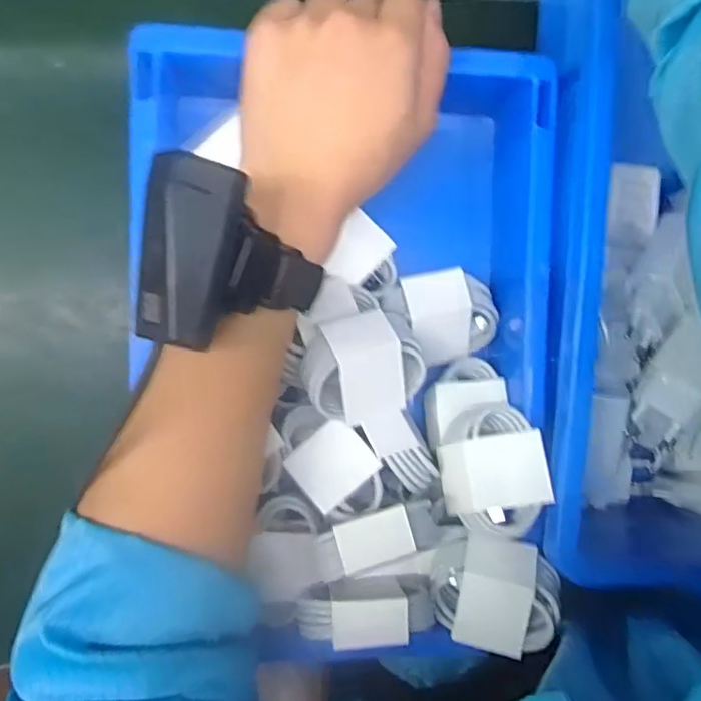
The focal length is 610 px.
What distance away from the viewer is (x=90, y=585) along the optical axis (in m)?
0.235

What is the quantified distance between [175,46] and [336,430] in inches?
7.87

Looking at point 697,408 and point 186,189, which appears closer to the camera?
point 186,189

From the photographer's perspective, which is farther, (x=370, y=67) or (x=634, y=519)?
(x=634, y=519)

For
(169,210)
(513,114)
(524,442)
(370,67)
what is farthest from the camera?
(513,114)

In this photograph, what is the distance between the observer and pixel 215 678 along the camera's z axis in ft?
0.844

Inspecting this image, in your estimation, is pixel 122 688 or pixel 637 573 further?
pixel 637 573

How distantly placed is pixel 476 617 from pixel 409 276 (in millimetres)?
181

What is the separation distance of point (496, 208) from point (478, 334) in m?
0.077

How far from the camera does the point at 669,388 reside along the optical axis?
32.1cm

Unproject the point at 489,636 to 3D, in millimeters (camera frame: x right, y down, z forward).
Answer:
(70, 143, 308)

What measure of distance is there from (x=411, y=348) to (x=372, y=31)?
0.151 meters

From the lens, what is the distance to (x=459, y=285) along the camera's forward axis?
0.342 m

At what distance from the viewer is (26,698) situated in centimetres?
23.8

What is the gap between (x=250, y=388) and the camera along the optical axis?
26.8 cm

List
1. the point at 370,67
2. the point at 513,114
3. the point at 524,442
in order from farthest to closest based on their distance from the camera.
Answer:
1. the point at 513,114
2. the point at 524,442
3. the point at 370,67

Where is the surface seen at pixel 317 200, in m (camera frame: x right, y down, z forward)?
(-0.015, -0.067, 0.276)

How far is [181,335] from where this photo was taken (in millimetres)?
226

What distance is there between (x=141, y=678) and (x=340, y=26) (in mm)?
276

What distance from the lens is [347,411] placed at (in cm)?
31.0

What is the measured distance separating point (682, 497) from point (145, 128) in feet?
1.222

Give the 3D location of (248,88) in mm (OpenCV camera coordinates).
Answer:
(-47, -121, 283)

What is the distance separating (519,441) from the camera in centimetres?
30.9
